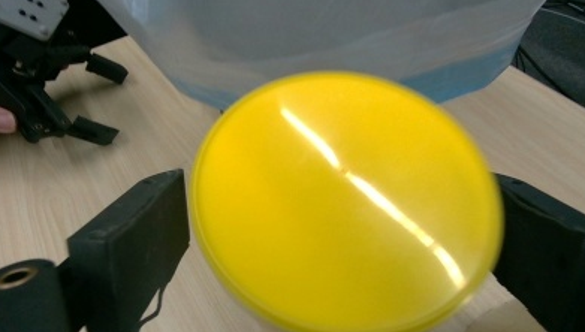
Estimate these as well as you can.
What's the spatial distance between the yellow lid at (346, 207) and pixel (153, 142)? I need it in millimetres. 320 millimeters
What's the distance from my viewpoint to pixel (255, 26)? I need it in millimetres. 127 millimeters
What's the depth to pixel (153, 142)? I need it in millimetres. 347 millimeters
